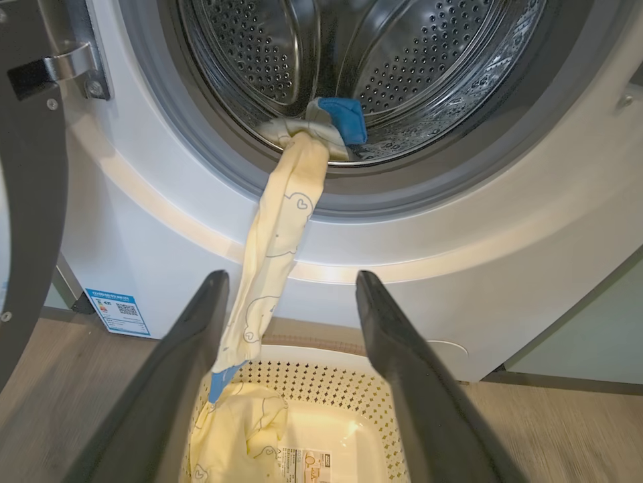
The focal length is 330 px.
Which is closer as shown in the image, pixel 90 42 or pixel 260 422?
pixel 90 42

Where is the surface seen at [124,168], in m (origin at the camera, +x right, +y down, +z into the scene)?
(-0.185, -0.068, 0.289)

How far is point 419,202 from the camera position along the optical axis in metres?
0.313

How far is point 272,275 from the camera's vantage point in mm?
337

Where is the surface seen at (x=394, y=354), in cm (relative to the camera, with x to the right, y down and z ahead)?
(1.7, 2.6, 7.8)

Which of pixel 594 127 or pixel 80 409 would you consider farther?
pixel 80 409

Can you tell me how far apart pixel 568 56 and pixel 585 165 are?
0.317ft

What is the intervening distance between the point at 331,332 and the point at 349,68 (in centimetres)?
42.1

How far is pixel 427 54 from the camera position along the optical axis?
0.519 m

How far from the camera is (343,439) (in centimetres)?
46.8

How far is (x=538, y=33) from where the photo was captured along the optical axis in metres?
0.242

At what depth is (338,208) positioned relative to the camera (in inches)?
12.74

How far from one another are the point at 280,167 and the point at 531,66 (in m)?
0.212

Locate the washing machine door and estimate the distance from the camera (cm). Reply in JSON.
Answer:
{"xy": [27, 202], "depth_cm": 19.9}

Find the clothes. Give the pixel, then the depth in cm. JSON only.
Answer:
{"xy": [274, 248], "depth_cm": 31.7}

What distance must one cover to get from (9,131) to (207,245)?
7.64 inches

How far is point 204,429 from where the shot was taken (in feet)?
1.239

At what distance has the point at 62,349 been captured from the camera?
1.592 ft

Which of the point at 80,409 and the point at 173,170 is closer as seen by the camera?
the point at 173,170
